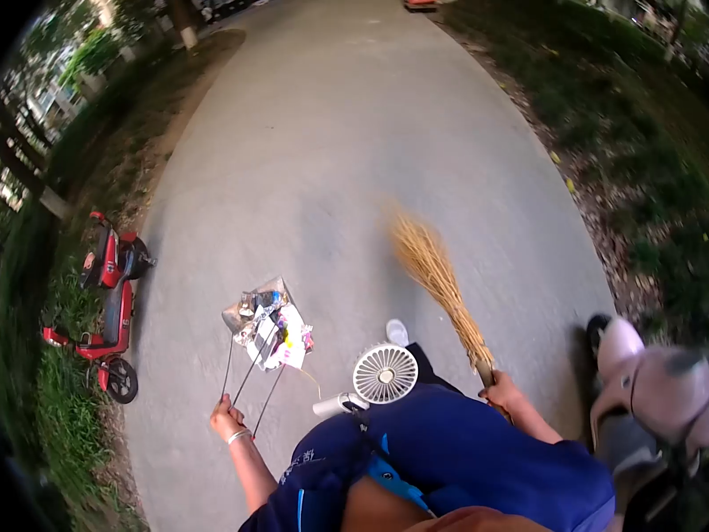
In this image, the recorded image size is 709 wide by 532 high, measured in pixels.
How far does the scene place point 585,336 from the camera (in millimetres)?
1103

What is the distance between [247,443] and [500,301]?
52.35 inches

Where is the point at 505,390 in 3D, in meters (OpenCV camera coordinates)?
(0.303, 0.258, 0.455)

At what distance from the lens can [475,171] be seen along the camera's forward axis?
158.9cm

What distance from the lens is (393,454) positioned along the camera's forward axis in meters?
0.222

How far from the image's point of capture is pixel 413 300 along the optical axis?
4.349 feet

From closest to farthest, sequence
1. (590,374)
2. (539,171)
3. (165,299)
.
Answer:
(590,374), (539,171), (165,299)

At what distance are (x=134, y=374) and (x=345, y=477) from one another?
2197 mm

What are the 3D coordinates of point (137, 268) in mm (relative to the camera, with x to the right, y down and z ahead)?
(-1756, 18, 1688)

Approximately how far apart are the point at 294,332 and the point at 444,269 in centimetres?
54.2

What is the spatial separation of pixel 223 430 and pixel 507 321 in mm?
1348

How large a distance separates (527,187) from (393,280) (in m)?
1.062

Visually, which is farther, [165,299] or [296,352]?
[165,299]

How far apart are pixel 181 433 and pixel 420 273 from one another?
1729 mm

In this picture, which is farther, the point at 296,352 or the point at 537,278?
the point at 537,278

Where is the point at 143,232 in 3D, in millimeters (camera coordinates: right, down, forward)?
(-2137, -328, 2140)

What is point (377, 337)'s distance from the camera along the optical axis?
137.5cm

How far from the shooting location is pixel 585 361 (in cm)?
103.6

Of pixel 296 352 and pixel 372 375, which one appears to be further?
pixel 296 352

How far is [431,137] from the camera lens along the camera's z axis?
5.946 feet

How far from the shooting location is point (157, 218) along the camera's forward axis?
7.025 feet

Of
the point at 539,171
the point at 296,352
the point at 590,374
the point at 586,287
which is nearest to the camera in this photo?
the point at 296,352

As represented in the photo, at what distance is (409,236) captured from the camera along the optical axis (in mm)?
1068
